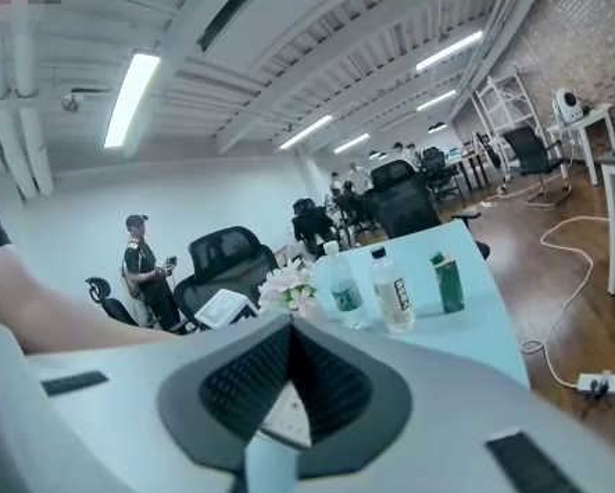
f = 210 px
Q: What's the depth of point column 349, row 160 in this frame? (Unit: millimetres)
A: 5105 mm.
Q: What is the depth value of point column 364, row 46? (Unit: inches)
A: 91.9 in.
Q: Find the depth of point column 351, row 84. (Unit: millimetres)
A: 3441 mm.
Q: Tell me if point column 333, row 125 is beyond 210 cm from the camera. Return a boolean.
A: True
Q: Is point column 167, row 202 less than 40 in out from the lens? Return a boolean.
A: False
